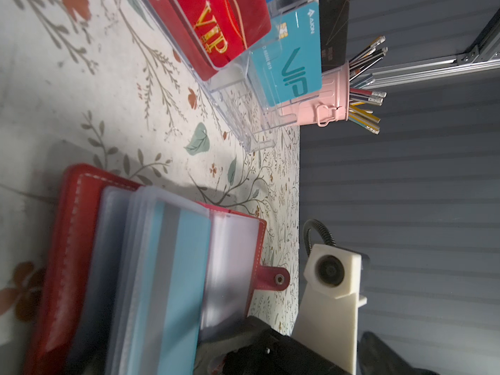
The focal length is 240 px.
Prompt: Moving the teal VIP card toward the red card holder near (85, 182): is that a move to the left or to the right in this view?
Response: Left

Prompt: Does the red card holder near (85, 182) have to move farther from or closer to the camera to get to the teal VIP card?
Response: Farther

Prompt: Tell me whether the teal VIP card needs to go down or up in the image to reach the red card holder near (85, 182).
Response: Down

